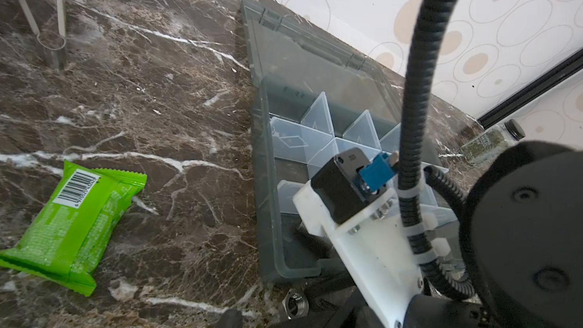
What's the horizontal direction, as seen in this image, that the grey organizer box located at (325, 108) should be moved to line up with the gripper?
left

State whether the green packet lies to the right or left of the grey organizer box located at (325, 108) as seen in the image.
left

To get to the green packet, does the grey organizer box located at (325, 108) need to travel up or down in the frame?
down

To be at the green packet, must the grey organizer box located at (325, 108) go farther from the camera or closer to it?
closer

